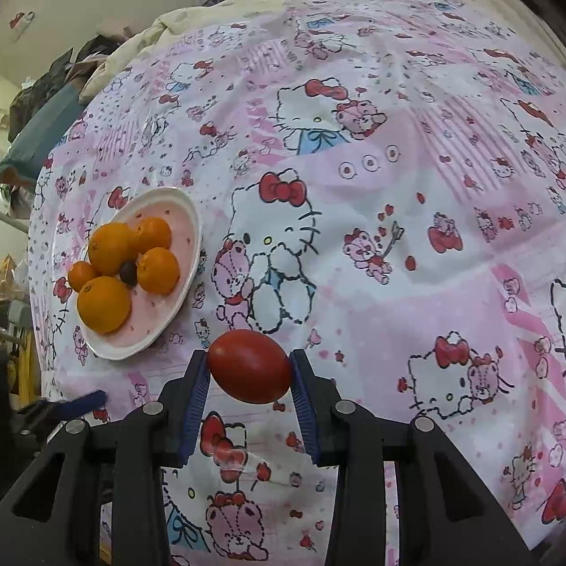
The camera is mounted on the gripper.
If the tomato at (246, 362) and the mandarin at (156, 270) were packed in a box in reverse order from how the photo shows them, which side would the mandarin at (156, 270) be on, left or right?
Right
Which direction should the mandarin at (156, 270) be nudged, right or left, to bring it sideways toward the tomato at (246, 362) in the picture?
Right
Suppose a sound pulse were emitted from the camera. Which would it hit sooner, the tomato at (246, 362) or the mandarin at (156, 270)?
The tomato
